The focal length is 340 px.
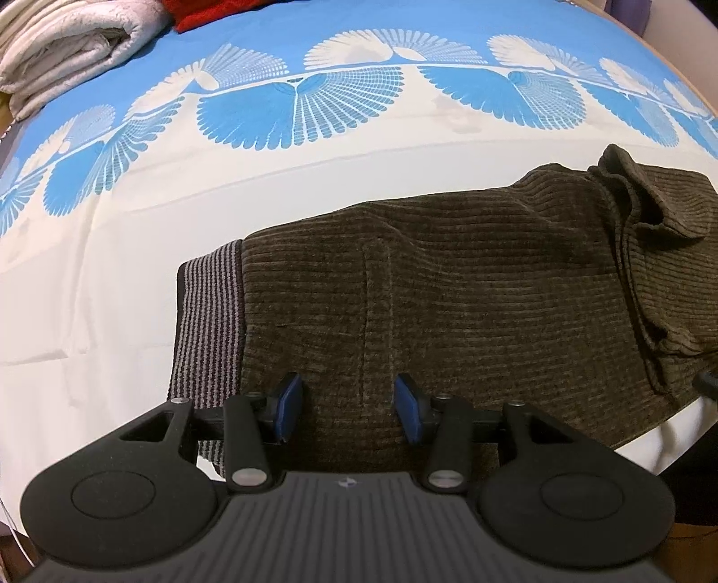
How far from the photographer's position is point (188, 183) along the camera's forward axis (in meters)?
0.305

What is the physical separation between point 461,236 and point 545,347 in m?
0.086

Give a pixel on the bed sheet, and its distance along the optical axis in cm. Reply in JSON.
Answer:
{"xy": [278, 180], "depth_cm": 29.8}

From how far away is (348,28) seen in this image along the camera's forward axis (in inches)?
17.81

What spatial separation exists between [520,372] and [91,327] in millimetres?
346

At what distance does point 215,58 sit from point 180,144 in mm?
249

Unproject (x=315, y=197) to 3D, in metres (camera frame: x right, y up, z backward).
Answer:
(-0.031, 0.091, -0.287)

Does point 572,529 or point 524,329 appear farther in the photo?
point 524,329

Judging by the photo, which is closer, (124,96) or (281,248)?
(281,248)

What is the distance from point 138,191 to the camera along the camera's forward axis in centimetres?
30.7

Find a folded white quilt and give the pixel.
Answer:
[67, 50]

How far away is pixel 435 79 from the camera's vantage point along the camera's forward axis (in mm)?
366

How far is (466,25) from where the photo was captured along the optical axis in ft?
1.511

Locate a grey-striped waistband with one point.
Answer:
(209, 323)

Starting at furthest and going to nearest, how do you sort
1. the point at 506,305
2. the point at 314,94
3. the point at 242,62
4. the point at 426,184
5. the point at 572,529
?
the point at 242,62 → the point at 314,94 → the point at 426,184 → the point at 506,305 → the point at 572,529

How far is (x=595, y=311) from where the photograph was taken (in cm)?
18.1

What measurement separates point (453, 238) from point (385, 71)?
32.9 cm

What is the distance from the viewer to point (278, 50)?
0.422 meters

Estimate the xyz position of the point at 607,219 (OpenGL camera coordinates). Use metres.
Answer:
(0.196, 0.061, -0.194)

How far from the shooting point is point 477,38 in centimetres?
43.4
